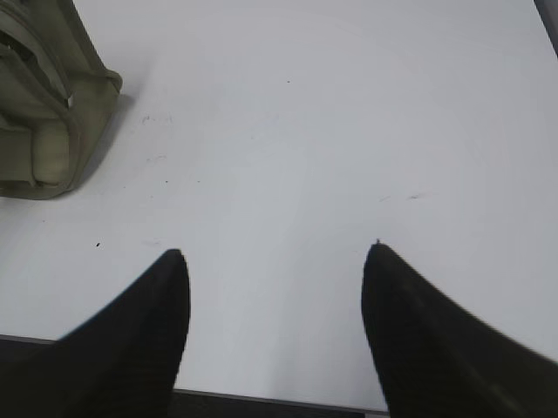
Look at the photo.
- i need the depth for the spot at (x=491, y=128)
[1] 27 centimetres
[2] 41 centimetres
- [2] 41 centimetres
- Estimate depth: the spot at (x=94, y=133).
[1] 65 centimetres
[2] 39 centimetres
[3] 106 centimetres
[4] 24 centimetres
- [2] 39 centimetres
- Which sits in front relative to the camera, the spot at (x=92, y=367) or the spot at (x=296, y=76)?
[1] the spot at (x=92, y=367)
[2] the spot at (x=296, y=76)
- [1] the spot at (x=92, y=367)
- What distance separates the spot at (x=57, y=190) from the camera?
[1] 37 centimetres
[2] 381 centimetres
[3] 80 centimetres
[4] 175 centimetres
- [1] 37 centimetres
- i need the depth for the spot at (x=418, y=188)
[1] 38 centimetres
[2] 62 centimetres
- [1] 38 centimetres
- Depth to the spot at (x=535, y=377), please.
[1] 6 centimetres
[2] 4 centimetres
- [1] 6 centimetres
- Roughly how far is the spot at (x=535, y=377) from the spot at (x=418, y=188) in the actual scene?
[1] 16 centimetres
[2] 33 centimetres
- [2] 33 centimetres
